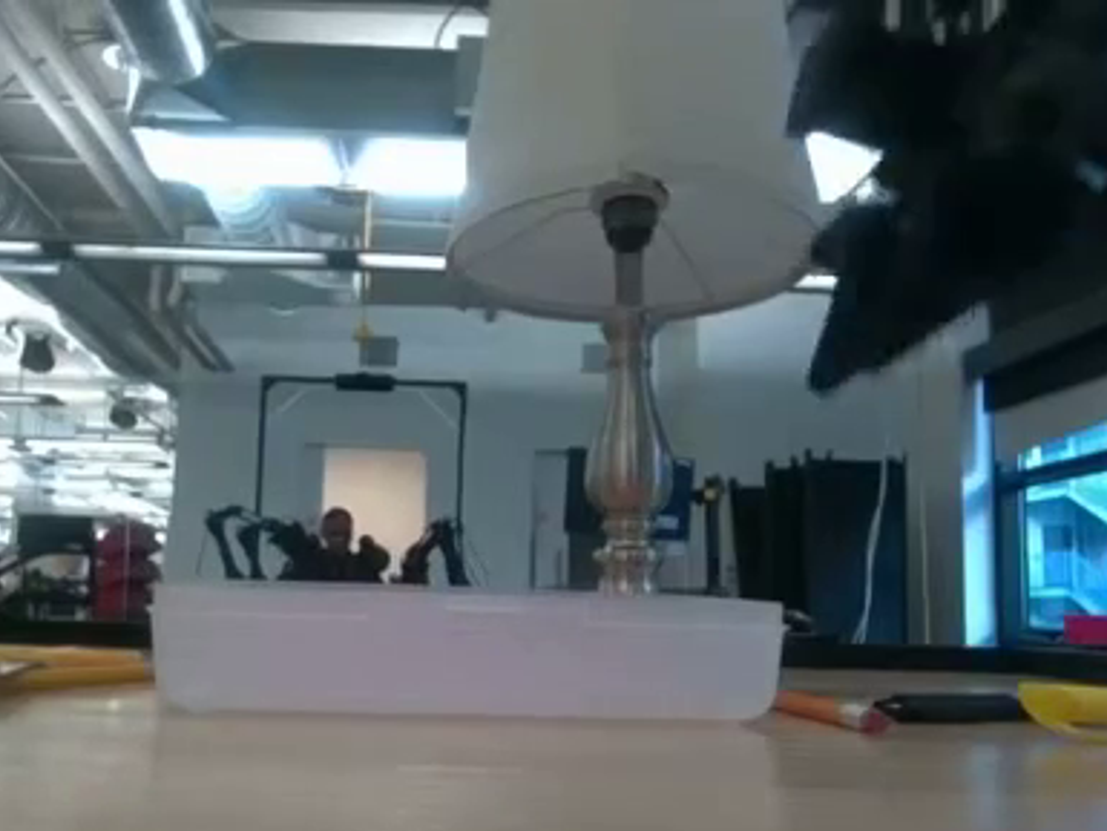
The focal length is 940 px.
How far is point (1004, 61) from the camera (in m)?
0.363
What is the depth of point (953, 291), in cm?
34.7
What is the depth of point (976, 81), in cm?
35.3
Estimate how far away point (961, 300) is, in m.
0.345
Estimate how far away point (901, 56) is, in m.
0.343
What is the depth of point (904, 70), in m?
0.351
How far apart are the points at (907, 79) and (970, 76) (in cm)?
2.3
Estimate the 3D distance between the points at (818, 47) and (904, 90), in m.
0.040
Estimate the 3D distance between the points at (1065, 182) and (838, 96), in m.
0.089
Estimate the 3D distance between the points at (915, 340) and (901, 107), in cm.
9.4
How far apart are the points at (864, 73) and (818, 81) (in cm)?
1.6
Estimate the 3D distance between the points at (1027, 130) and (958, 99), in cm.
3.8
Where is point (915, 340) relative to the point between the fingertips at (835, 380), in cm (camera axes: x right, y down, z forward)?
1.7, -1.1, -3.1
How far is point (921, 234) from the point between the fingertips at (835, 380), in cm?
6.4
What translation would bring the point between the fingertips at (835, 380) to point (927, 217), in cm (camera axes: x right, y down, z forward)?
1.6, -5.4, -4.1
